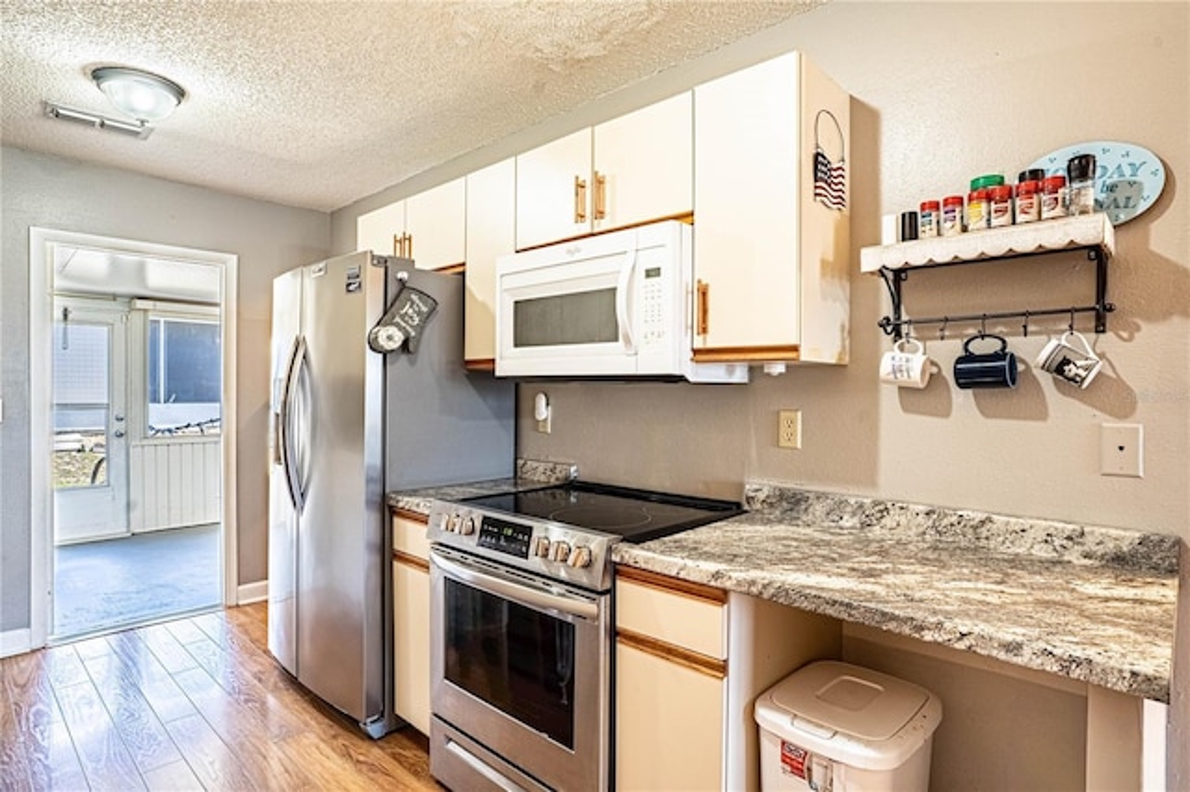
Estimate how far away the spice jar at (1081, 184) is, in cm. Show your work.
Edges: (1081, 153), (1081, 215)
Real size: about 12.8 cm
Apparent size = 215 - 153 = 62 px
Focal length: about 670 px
Depth = focal length * real size / apparent size = 670 * 12.8 / 62 = 138.3 cm
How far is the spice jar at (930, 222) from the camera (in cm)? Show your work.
Edges: (929, 200), (929, 238)
Real size: about 9.2 cm
Apparent size = 238 - 200 = 38 px
Depth = focal length * real size / apparent size = 670 * 9.2 / 38 = 162.2 cm
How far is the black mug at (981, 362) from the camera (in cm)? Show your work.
Edges: (952, 367), (1018, 367)
Real size: about 15.7 cm
Apparent size = 1018 - 952 = 66 px
Depth = focal length * real size / apparent size = 670 * 15.7 / 66 = 159.4 cm
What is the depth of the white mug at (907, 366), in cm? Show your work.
Edges: (879, 366), (936, 366)
Real size: about 14.6 cm
Apparent size = 936 - 879 = 57 px
Depth = focal length * real size / apparent size = 670 * 14.6 / 57 = 171.6 cm
